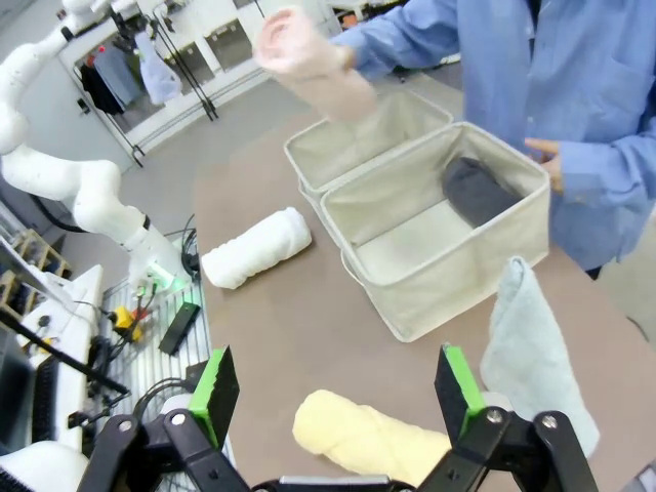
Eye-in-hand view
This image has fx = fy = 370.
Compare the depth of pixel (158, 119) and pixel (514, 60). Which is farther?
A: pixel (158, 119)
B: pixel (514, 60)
A: pixel (158, 119)
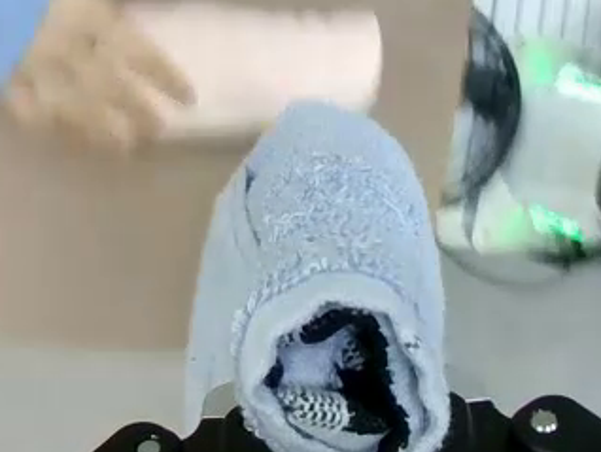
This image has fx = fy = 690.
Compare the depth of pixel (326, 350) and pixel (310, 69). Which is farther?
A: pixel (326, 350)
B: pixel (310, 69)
B: pixel (310, 69)
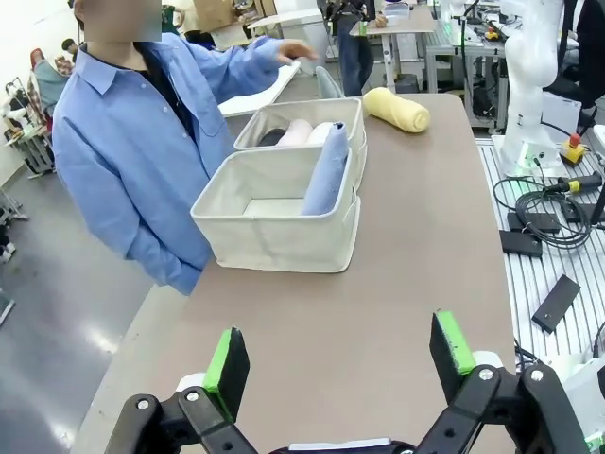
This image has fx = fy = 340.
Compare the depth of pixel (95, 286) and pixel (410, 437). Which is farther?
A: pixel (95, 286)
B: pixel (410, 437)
A: pixel (95, 286)
